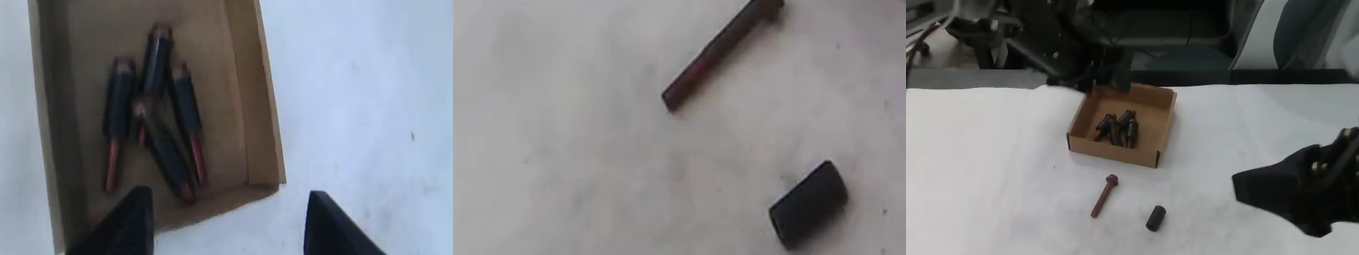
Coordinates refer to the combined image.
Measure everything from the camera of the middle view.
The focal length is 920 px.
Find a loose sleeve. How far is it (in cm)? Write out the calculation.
Location: (806, 205)
Endpoints: (778, 235), (842, 179)
Apparent size = sqrt((842 - 778)**2 + (235 - 179)**2) = 85 px
Physical size ~ 3.3 cm
Distance = focal length * physical size / apparent size = 920 * 3.3 / 85 = 35.7 cm
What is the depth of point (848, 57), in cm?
37.4
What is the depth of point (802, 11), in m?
0.39
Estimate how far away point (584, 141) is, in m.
0.40
